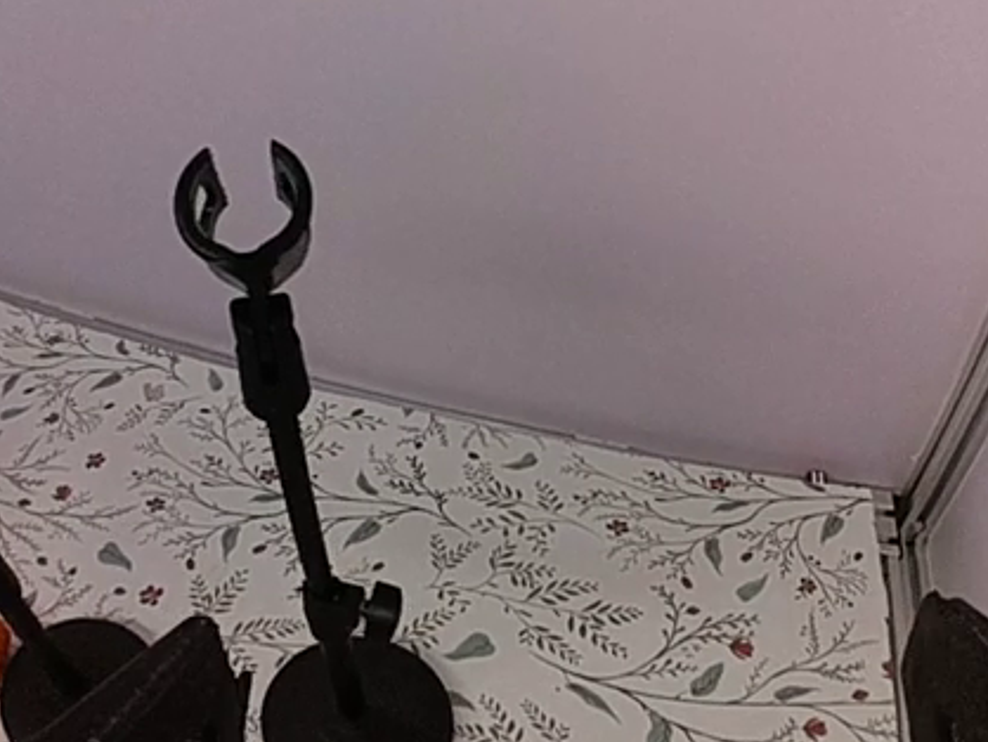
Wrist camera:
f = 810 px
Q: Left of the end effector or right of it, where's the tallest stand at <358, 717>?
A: left
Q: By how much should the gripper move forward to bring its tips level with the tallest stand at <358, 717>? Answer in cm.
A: 17.9 cm
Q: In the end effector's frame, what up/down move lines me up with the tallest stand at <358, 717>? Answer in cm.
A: down 31.1 cm
